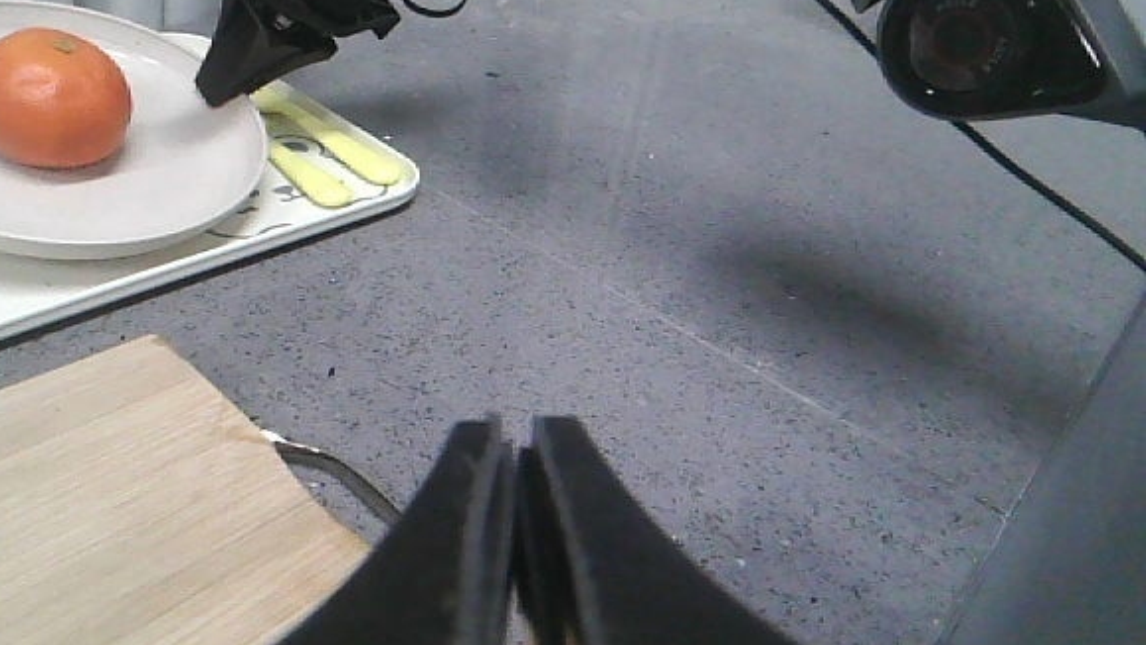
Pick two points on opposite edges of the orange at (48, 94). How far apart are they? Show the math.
Actual span ≈ 6.7 cm
Endpoints: (48, 28), (48, 167)
Apparent span = 167 - 28 = 139 px
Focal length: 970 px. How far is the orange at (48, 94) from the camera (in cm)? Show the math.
Distance from the camera = focal length × actual span / apparent span = 970 × 6.7 / 139 = 46.8 cm
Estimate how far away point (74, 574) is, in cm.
29.9
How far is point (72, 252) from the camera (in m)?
0.432
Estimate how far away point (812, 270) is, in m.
0.553
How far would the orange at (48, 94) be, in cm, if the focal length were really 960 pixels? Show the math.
Distance from the camera = focal length × actual span / apparent span = 960 × 6.7 / 139 = 46.3 cm
